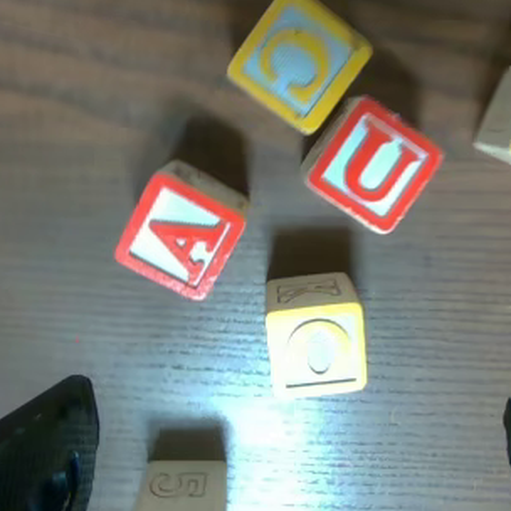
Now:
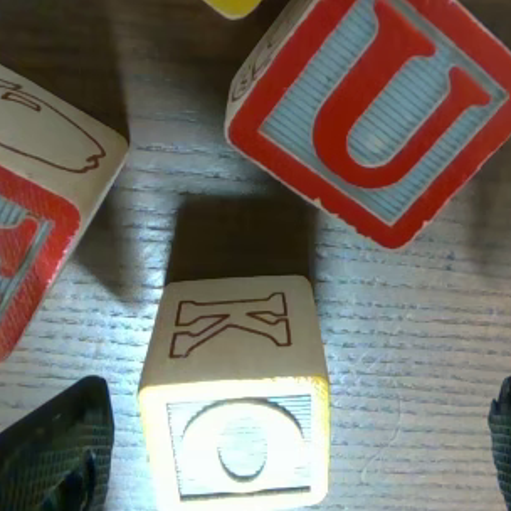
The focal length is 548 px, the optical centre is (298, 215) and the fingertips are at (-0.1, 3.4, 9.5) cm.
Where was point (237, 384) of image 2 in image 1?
[315, 311]
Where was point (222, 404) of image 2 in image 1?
[308, 323]
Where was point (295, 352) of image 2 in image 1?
[342, 297]
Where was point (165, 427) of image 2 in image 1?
[278, 338]
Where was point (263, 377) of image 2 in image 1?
[327, 307]
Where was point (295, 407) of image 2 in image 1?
[345, 325]
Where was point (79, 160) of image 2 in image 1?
[236, 202]
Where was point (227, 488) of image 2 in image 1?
[311, 379]
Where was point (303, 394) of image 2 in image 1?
[349, 316]
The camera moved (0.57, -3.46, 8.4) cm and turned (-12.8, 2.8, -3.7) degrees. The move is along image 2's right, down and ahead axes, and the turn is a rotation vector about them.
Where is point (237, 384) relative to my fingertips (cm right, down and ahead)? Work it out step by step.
In image 1: (315, 311)
Lens distortion: small
Without the rotation = (315, 311) rotated by (12.8, -2.8, 3.7) degrees = (286, 188)
Parallax in y = 188 - 384 = -196 px
Pixels from centre = 188 - 215 = -27 px
Depth = (focal length · move down - pixels from centre · move ahead) / parallax = (548 · (-3.46) - (-27) · 8.4) / (-196) = (-1896.08 - (-226.8)) / (-196) = -1669.28 / (-196) = 8.5 cm
Right of the camera = (x - centre x) · depth / focal length = (237 - 298) · 8.5 / 548 = -0.9 cm
Down from the camera = (y - centre y) · depth / focal length = (384 - 215) · 8.5 / 548 = 2.6 cm
Offset = (right, down, depth) - fingertips = (-0.9, 2.6, 8.5) - (-0.1, 3.4, 9.5) = (-0.8, -0.8, -1.0) cm
Between the fingers? maybe
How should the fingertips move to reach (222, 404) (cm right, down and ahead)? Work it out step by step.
In image 1: (308, 323)
Lens distortion: small
Without the rotation = (308, 323) rotated by (12.8, -2.8, 3.7) degrees = (278, 199)
Parallax in y = 199 - 404 = -205 px
Pixels from centre = 199 - 215 = -16 px
Depth = (focal length · move down - pixels from centre · move ahead) / parallax = (548 · (-3.46) - (-16) · 8.4) / (-205) = (-1896.08 - (-134.4)) / (-205) = -1761.68 / (-205) = 8.6 cm
Right of the camera = (x - centre x) · depth / focal length = (222 - 298) · 8.6 / 548 = -1.2 cm
Down from the camera = (y - centre y) · depth / focal length = (404 - 215) · 8.6 / 548 = 3.0 cm
Offset = (right, down, depth) - fingertips = (-1.2, 3.0, 8.6) - (-0.1, 3.4, 9.5) = (-1.1, -0.4, -0.9) cm
Between the fingers? yes
